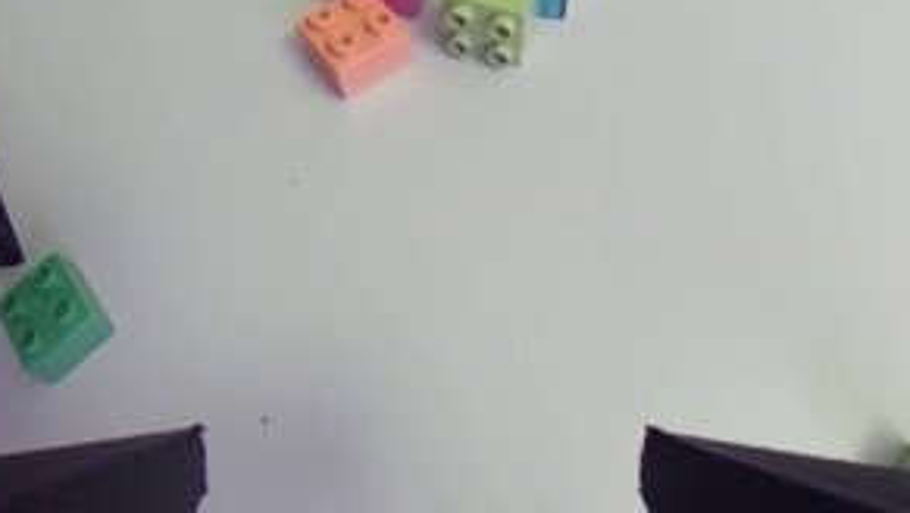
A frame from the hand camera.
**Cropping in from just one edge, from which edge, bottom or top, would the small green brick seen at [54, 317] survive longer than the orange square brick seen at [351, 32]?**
Top.

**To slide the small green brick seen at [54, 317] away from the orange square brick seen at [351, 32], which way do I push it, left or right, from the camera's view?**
Left.

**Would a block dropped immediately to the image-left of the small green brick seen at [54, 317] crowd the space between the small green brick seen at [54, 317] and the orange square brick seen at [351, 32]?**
No.

